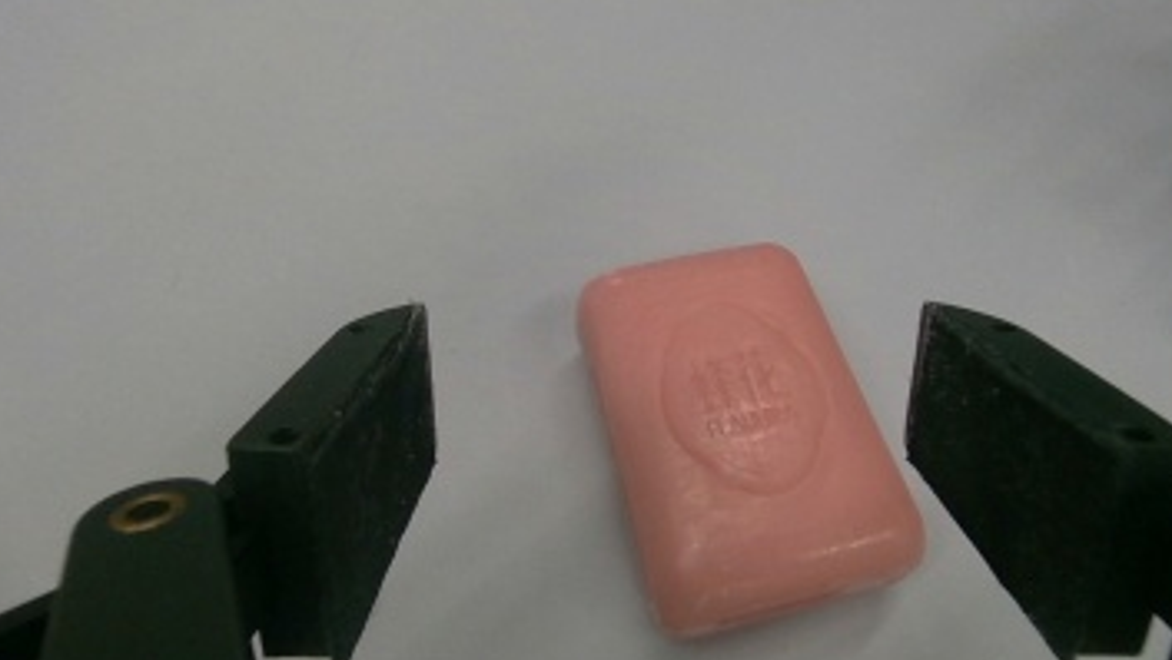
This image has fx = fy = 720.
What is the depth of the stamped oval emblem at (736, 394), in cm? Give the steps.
Physical size ≈ 3.8 cm
Opposite edges: (673, 331), (807, 465)
Size in pixels = √((807 − 673)² + (465 − 331)²) = 190 px
Distance from the camera = focal length × physical size ÷ size in pixels = 720 × 3.8 ÷ 190 = 14.4 cm
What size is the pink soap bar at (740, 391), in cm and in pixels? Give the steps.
Physical size ≈ 7.4 cm
Opposite edges: (704, 255), (797, 604)
Size in pixels = √((797 − 704)² + (604 − 255)²) = 361 px
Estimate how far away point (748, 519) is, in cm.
13.1
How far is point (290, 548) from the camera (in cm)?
6.8
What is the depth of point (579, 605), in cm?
14.9
